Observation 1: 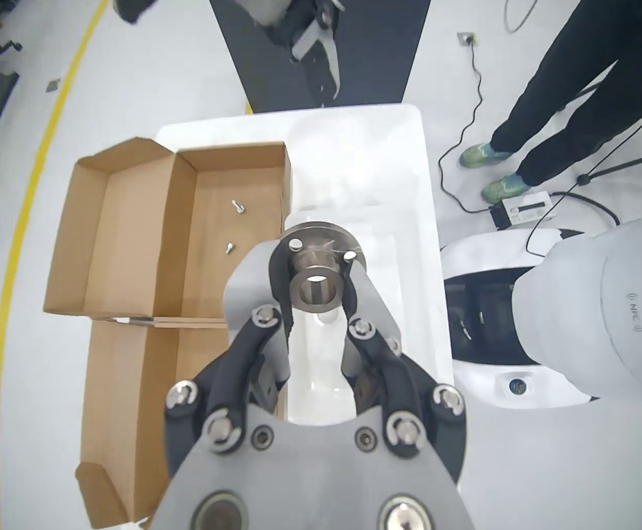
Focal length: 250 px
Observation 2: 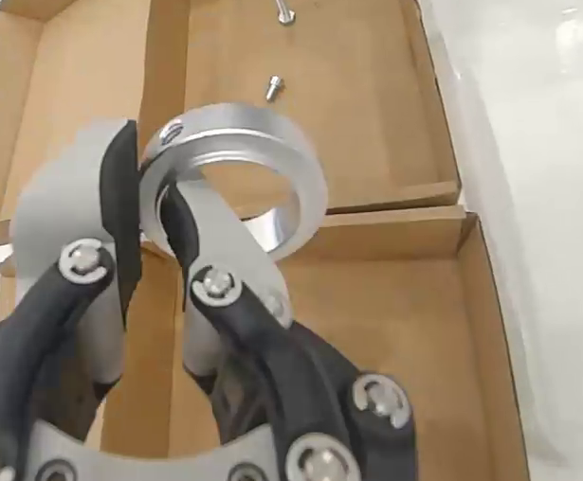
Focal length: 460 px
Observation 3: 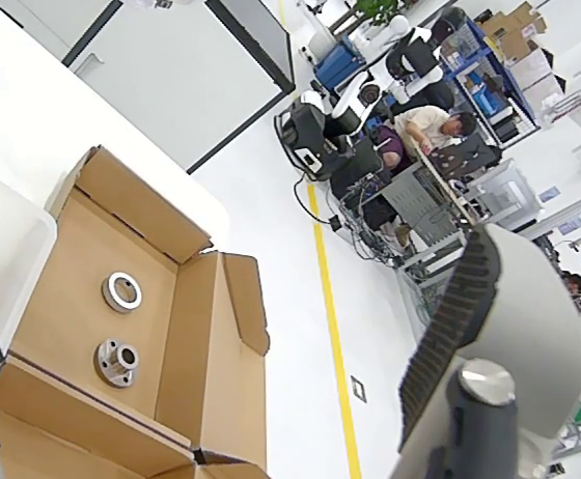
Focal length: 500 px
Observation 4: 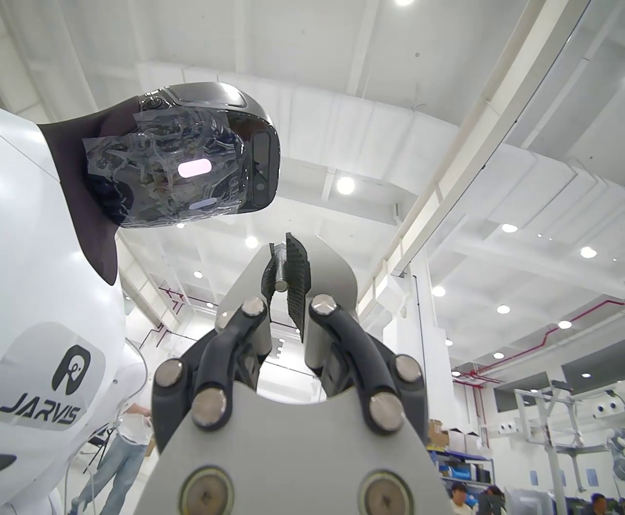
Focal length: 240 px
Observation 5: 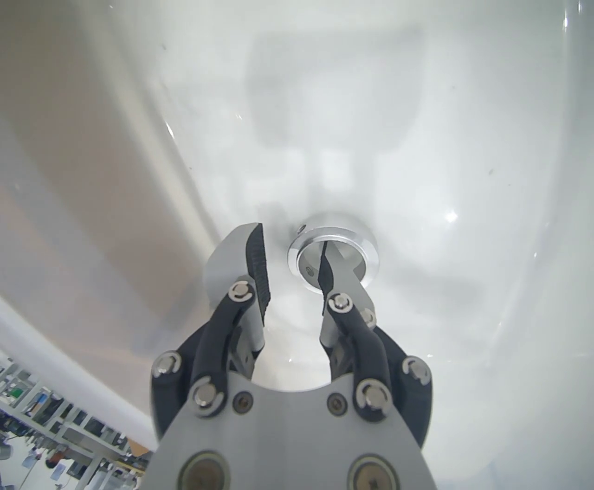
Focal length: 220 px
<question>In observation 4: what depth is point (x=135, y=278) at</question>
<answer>585.9 centimeters</answer>
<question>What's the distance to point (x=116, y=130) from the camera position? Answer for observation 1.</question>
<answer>141.0 centimeters</answer>
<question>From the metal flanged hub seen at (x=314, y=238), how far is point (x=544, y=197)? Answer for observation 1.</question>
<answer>146.3 centimeters</answer>
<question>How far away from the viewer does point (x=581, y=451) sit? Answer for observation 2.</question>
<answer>29.8 centimeters</answer>
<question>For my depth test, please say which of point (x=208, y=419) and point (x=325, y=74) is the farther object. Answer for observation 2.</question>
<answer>point (x=325, y=74)</answer>
